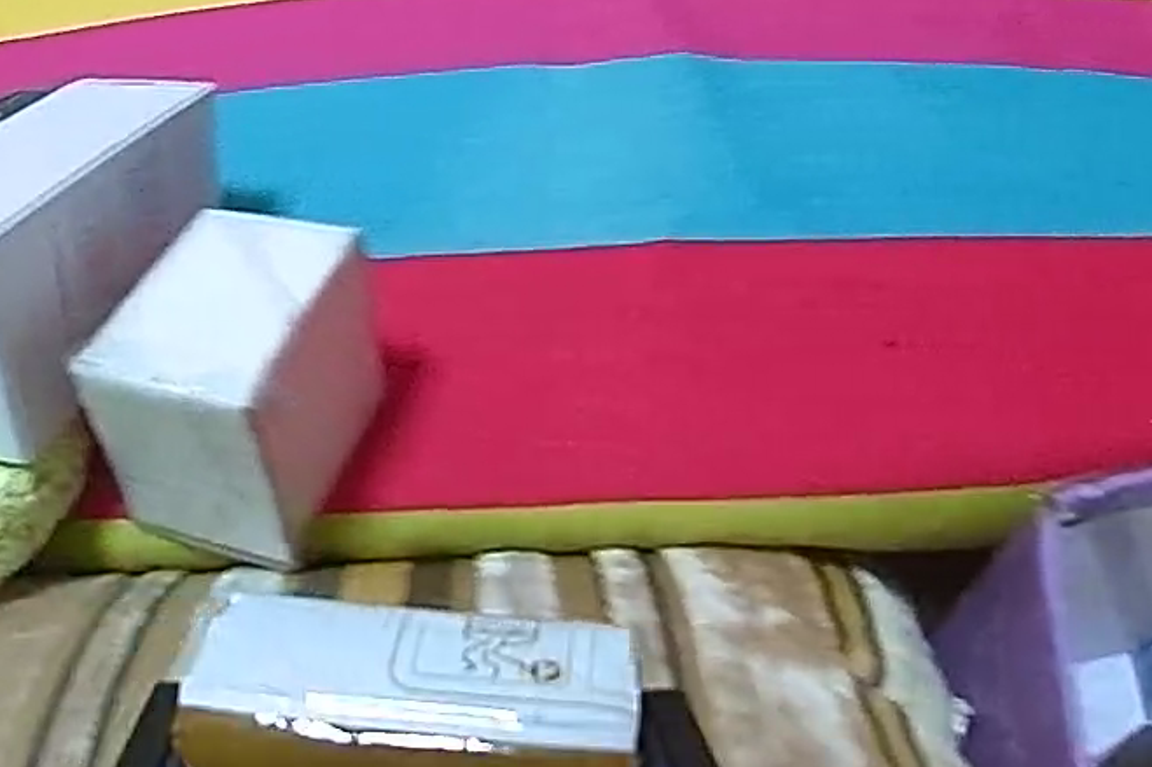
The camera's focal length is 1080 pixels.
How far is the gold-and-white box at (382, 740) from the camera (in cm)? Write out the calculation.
Physical size ≈ 4.4 cm
Edge pixels: (175, 721), (638, 764)
Size in the image = √((638 − 175)² + (764 − 721)²) = 465 px
Distance = focal length × physical size ÷ size in the image = 1080 × 4.4 ÷ 465 = 10.2 cm
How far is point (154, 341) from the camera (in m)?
0.165
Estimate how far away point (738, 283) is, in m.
0.216
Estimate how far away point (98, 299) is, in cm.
18.3
